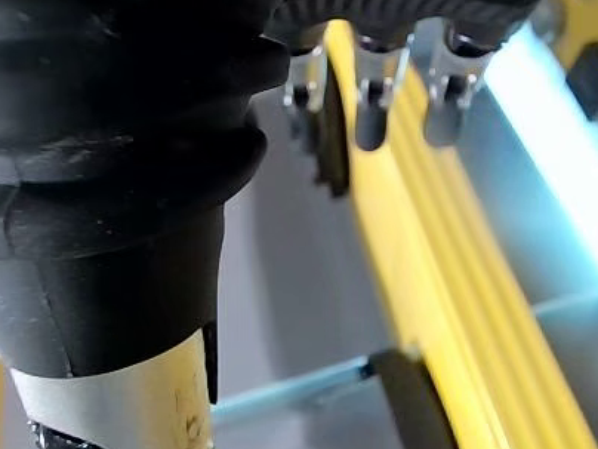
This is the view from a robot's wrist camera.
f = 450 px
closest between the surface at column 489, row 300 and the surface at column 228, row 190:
the surface at column 228, row 190
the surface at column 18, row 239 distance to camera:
5.4 centimeters
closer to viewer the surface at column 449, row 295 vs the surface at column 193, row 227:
the surface at column 193, row 227
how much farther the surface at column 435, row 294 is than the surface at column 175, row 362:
23.9 centimeters
